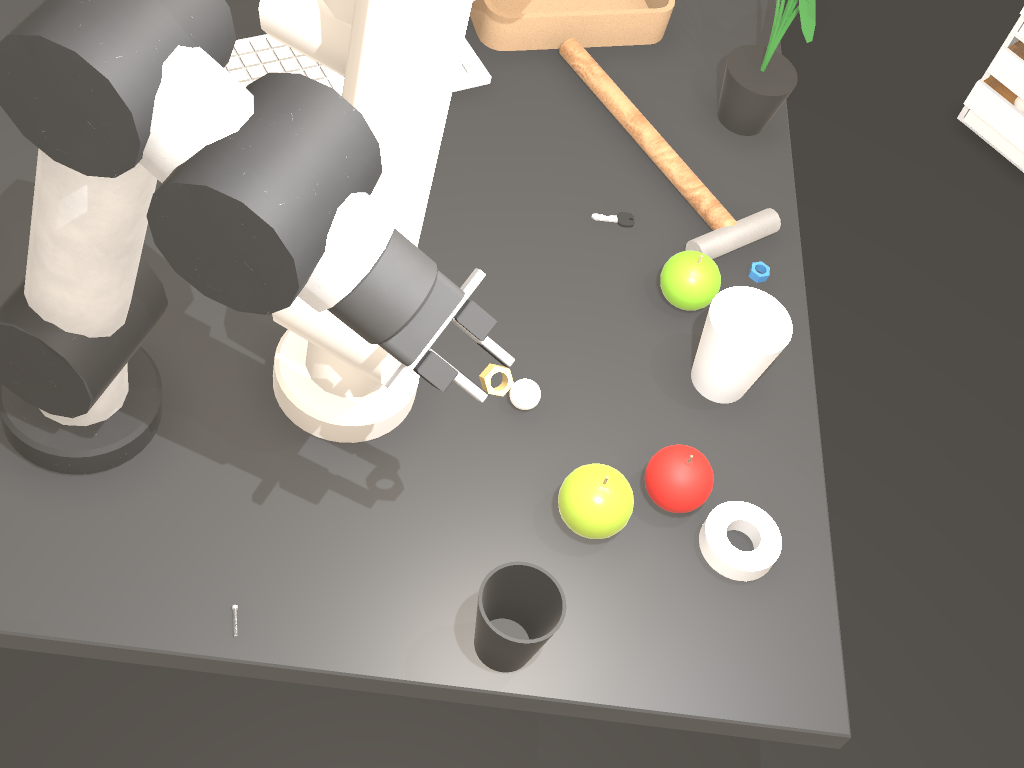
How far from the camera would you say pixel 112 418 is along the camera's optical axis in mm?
1165

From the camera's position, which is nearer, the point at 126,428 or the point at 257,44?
the point at 126,428

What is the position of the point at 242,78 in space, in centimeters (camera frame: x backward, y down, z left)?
(-144.7, -31.9, 28.1)

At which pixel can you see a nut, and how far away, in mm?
(757, 275), 1439 mm

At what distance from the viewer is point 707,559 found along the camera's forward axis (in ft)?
4.057

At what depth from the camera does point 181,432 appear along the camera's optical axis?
1210 millimetres

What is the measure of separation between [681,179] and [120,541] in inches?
27.57

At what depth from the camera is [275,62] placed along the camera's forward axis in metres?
1.470

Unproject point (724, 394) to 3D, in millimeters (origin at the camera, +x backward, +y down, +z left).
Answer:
(-1329, 10, -203)

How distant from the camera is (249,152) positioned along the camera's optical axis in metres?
0.807

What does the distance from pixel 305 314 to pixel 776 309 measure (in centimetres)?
45.0

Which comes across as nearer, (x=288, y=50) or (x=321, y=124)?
(x=321, y=124)

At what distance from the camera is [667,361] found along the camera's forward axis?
4.469 ft

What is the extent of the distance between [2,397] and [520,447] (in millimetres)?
449

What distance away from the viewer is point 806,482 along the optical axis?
1311 mm

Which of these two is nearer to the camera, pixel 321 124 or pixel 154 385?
pixel 321 124

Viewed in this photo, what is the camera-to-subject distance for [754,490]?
4.244 ft

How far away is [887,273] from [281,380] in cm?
189.8
